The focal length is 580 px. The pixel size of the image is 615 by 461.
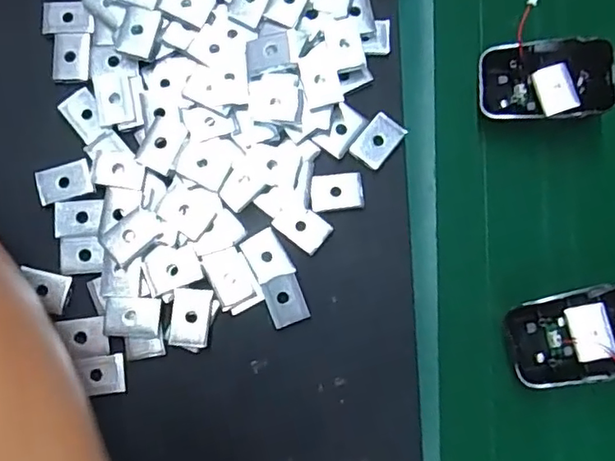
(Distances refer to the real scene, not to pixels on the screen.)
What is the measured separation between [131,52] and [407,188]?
167 millimetres

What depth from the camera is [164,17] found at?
0.318 meters

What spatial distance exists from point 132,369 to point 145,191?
0.092 m

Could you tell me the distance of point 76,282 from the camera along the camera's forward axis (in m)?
0.301

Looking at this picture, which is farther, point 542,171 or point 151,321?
point 542,171

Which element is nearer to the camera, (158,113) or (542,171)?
(158,113)

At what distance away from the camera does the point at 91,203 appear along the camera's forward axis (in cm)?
30.8

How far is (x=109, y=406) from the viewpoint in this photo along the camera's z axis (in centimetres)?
29.2

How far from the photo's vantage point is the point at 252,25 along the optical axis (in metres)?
0.319

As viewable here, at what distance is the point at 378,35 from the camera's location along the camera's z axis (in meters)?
0.324

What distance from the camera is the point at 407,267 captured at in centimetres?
30.9

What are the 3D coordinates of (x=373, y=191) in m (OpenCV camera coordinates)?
(0.036, -0.021, 0.314)

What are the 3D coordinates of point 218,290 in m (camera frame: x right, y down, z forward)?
(-0.046, 0.031, 0.298)

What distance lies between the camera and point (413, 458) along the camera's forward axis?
29.1cm

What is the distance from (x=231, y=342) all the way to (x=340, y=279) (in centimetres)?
6.6

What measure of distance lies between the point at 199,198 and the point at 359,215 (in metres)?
0.086

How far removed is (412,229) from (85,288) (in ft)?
0.578

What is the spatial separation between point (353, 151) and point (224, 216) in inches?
3.13

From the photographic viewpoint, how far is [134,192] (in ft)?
0.996

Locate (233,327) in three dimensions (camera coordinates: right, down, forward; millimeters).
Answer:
(-39, 50, 298)
